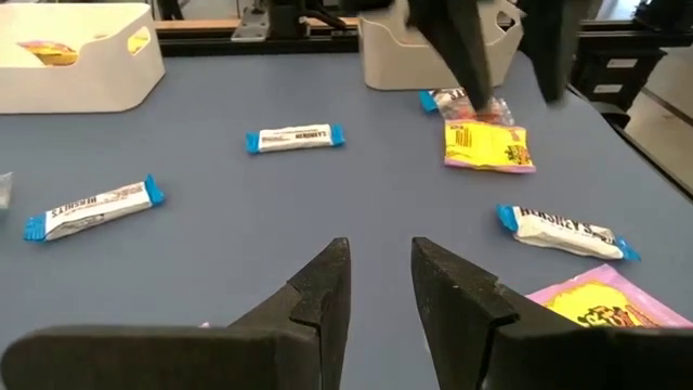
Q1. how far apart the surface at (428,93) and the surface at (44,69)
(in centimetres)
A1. The distance is about 40.2 cm.

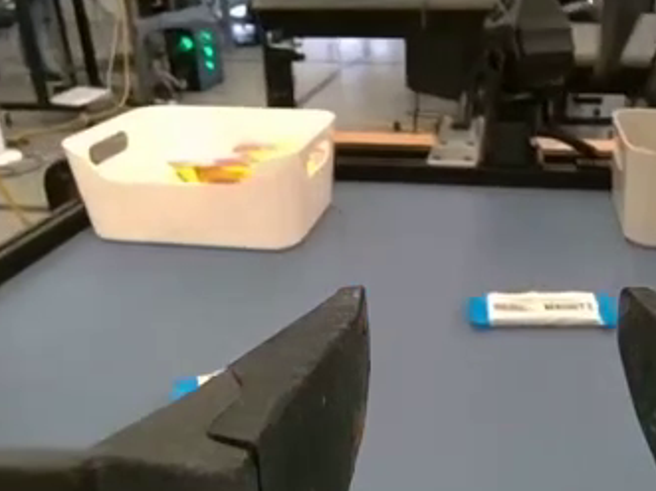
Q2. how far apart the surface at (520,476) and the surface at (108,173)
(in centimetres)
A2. The distance is about 39.0 cm.

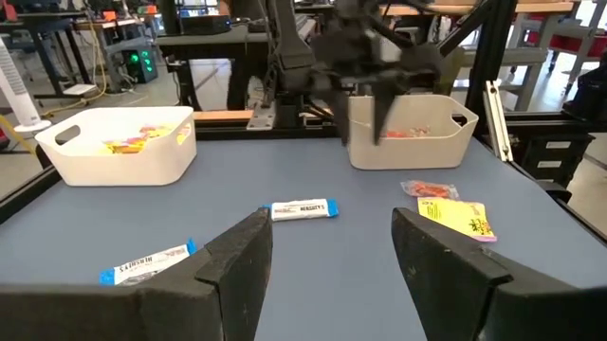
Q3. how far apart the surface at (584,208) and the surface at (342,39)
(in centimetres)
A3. The distance is about 201.5 cm.

